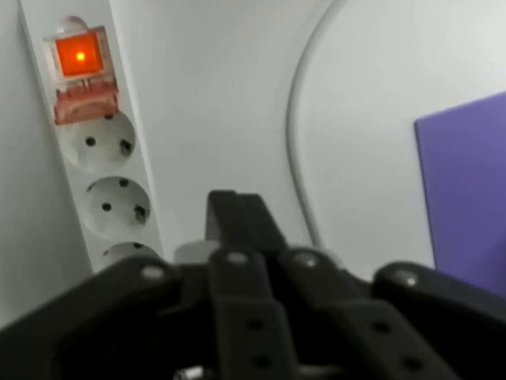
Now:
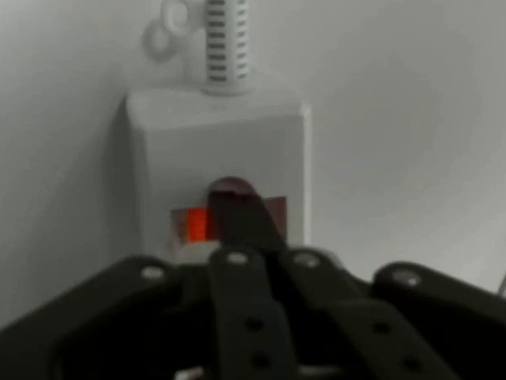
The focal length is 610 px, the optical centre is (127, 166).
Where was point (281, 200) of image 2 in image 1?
[102, 29]
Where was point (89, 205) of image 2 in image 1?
[12, 58]
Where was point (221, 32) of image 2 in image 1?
out of view
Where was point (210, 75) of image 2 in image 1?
out of view
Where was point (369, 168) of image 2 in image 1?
[181, 19]
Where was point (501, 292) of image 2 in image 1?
[287, 97]
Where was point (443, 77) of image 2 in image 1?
out of view
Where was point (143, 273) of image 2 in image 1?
on the gripper
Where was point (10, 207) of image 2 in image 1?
out of view
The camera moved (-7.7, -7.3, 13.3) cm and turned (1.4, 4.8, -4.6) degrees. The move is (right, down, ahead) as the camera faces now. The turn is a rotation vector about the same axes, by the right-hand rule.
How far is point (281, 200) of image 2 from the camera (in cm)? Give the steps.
Same point in image 1: (102, 29)
Lens distortion: small
Corrected for the turn = (102, 29) rotated by (-1.4, -4.8, 4.6) degrees = (61, 40)
Parallax in x = 61 - 281 = -220 px
Pixels from centre = 61 - 127 = -66 px
Depth = (focal length * move right - pixels from centre * move ahead) / parallax = (610 * (-7.7) - (-66) * 13.3) / (-220) = (-4697 - (-877.8)) / (-220) = -3819.2 / (-220) = 17.4 cm
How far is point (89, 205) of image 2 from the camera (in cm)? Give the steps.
Same point in image 1: (12, 58)
Lens distortion: small
Corrected for the turn = (12, 58) rotated by (-1.4, -4.8, 4.6) degrees = (-33, 60)
Parallax in y = 60 - 205 = -145 px
Pixels from centre = 60 - 166 = -106 px
Depth = (focal length * move down - pixels from centre * move ahead) / parallax = (610 * (-7.3) - (-106) * 13.3) / (-145) = (-4453 - (-1409.8)) / (-145) = -3043.2 / (-145) = 21.0 cm
